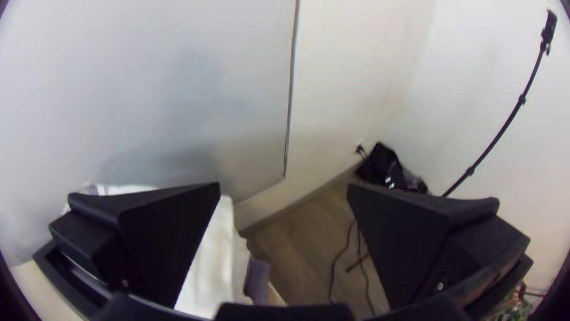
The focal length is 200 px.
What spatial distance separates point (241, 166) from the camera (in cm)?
66.7

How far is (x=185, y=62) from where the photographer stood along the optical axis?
350mm

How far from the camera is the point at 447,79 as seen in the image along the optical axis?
0.865 m

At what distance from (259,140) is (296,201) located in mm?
721

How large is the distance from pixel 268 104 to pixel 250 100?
62mm

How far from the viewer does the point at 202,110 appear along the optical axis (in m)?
0.445

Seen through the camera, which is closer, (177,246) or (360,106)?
(177,246)

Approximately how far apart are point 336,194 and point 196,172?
1279mm

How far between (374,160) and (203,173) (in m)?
1.170

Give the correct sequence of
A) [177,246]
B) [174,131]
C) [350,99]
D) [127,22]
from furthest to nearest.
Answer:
1. [350,99]
2. [174,131]
3. [127,22]
4. [177,246]

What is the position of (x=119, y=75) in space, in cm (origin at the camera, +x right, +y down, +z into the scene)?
(-31.1, -11.4, 27.3)

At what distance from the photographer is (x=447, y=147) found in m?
1.006

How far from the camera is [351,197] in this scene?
0.100 m

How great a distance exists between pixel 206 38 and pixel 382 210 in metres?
0.399

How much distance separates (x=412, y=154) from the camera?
1.273m

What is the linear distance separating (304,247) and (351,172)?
666 mm

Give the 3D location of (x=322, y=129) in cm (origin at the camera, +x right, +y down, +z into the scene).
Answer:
(14.7, -2.6, 81.1)

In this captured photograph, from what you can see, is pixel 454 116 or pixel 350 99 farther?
pixel 454 116

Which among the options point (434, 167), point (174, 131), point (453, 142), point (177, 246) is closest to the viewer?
point (177, 246)

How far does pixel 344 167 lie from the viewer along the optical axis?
127.8 cm

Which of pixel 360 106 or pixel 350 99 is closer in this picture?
pixel 350 99

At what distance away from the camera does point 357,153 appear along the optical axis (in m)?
1.262

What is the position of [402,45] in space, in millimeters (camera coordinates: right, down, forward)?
(532, -414, 752)
